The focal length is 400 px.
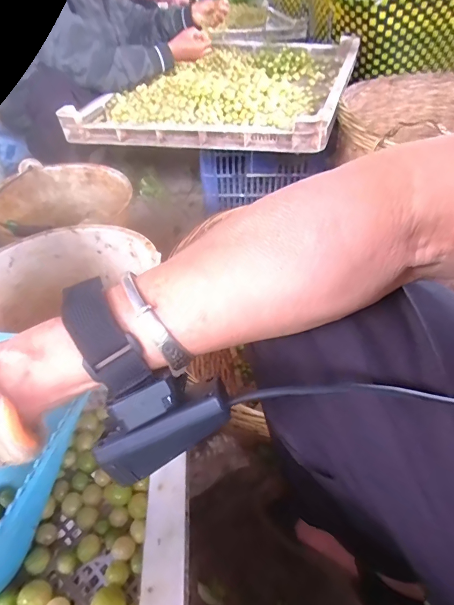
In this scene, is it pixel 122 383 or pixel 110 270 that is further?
pixel 110 270

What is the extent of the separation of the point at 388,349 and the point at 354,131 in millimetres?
642

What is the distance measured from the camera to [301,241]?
7.44 inches

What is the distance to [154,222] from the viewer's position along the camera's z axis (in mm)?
1138

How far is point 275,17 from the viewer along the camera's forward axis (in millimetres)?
1830

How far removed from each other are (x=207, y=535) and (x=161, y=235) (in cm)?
76.6

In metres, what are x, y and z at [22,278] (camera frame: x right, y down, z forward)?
(-0.365, -0.043, 0.716)

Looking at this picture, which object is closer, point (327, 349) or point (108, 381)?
point (108, 381)

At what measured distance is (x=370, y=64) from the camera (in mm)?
1260

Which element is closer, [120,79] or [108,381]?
[108,381]

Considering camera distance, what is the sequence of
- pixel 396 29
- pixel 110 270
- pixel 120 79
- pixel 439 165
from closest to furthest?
pixel 439 165, pixel 110 270, pixel 120 79, pixel 396 29

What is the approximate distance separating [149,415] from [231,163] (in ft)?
3.011

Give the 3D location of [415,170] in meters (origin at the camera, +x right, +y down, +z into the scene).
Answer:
(0.089, -0.062, 0.188)

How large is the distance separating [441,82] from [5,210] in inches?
43.46

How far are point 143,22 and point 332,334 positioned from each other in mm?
1305

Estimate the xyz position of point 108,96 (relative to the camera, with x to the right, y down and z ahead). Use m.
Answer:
(-0.298, -0.516, 1.004)

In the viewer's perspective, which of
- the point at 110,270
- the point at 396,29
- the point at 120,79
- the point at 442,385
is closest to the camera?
the point at 442,385

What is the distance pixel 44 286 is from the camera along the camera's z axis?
0.753 meters

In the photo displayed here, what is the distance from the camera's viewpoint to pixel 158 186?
1211 mm

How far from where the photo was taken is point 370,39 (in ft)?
4.018

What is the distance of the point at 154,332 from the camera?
19.5 cm

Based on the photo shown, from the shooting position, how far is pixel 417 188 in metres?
0.184

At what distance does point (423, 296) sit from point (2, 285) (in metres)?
0.675
